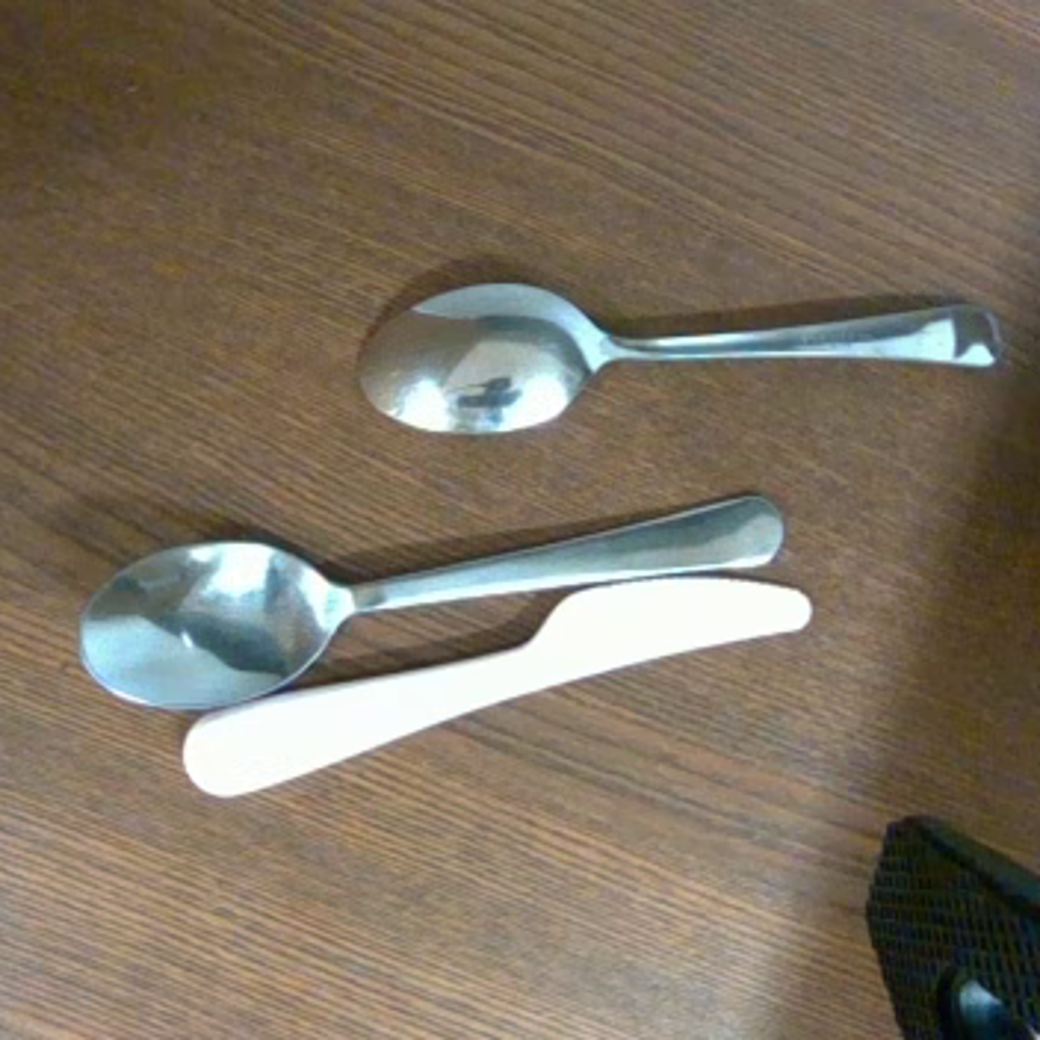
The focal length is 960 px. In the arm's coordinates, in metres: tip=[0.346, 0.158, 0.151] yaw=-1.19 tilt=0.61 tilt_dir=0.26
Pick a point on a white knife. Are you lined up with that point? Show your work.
White knife: pixel (282, 737)
Going straight down, the gripper lands at: (371, 752)
Gap right in the picture ≈ -0.023 m
Gap up in the picture ≈ 0.004 m
Picture right, in the arm's axes = (cos(yaw), sin(yaw)) = (cos(-1.19), sin(-1.19)) = (0.372, -0.928)
Picture up, in the arm's axes = (-sin(yaw), cos(yaw)) = (0.928, 0.372)
Move = gap right · picture right + gap up · picture up = -0.023 · (0.372, -0.928) + 0.004 · (0.928, 0.372) = (-0.005, 0.023) m
New position = tip + move = (0.346, 0.158) + (-0.005, 0.023) = (0.341, 0.181) m
Length of the move = √((-0.005)² + 0.023²) = 0.024 m
Lined up (within 0.02 m)? 0.024 ≥ 0.02, so no
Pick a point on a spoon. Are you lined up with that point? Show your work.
Spoon: pixel (491, 353)
Going straight down, the gripper lands at: (371, 752)
Gap right in the picture ≈ 0.031 m
Gap up in the picture ≈ 0.108 m
Picture right, in the arm's axes = (cos(yaw), sin(yaw)) = (cos(-1.19), sin(-1.19)) = (0.372, -0.928)
Picture up, in the arm's axes = (-sin(yaw), cos(yaw)) = (0.928, 0.372)
Move = gap right · picture right + gap up · picture up = 0.031 · (0.372, -0.928) + 0.108 · (0.928, 0.372) = (0.112, 0.011) m
New position = tip + move = (0.346, 0.158) + (0.112, 0.011) = (0.458, 0.169) m
Length of the move = √(0.112² + 0.011²) = 0.113 m
Lined up (within 0.02 m)? 0.113 ≥ 0.02, so no
